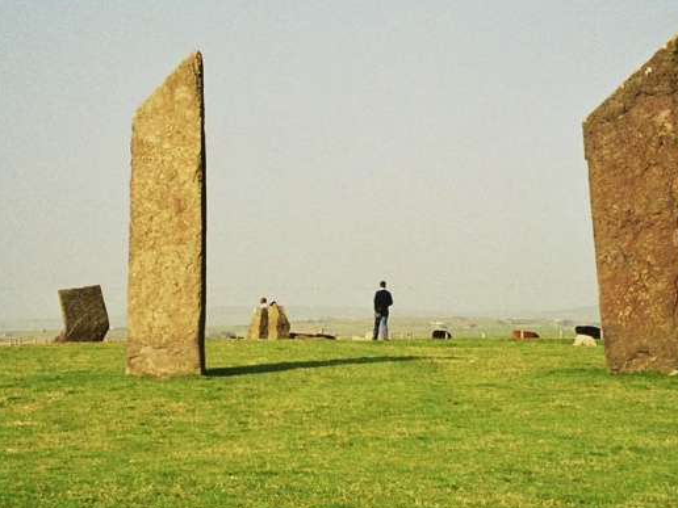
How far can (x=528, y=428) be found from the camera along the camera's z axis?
16.6 m

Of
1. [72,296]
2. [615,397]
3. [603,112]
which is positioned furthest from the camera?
[72,296]

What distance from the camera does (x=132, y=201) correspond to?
74.6 feet

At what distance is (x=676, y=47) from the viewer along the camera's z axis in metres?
23.0

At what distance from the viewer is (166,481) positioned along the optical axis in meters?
12.8

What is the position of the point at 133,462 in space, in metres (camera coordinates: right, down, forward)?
(-2.52, 2.57, 14.10)

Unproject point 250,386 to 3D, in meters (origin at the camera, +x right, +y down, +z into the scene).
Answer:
(-1.62, 2.42, 21.08)

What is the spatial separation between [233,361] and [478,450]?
12.1 m

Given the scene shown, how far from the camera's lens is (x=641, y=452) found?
14.7 m

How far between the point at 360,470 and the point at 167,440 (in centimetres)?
362

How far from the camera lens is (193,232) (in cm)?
2228

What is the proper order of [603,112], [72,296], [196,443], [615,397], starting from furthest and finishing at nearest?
1. [72,296]
2. [603,112]
3. [615,397]
4. [196,443]

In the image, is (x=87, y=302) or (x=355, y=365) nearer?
(x=355, y=365)

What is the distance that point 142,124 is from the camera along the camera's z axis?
22.8m

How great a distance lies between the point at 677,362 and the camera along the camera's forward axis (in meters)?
22.4

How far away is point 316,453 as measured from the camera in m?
14.7

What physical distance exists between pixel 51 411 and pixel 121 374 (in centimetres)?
438

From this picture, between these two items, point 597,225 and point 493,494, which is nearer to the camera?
point 493,494

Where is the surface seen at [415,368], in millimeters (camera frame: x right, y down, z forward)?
(1585, 2367, 24115)

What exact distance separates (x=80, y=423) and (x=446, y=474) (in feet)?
21.8

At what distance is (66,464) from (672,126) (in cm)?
1408

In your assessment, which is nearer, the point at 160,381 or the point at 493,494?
the point at 493,494

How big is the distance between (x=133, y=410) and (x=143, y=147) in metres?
6.27
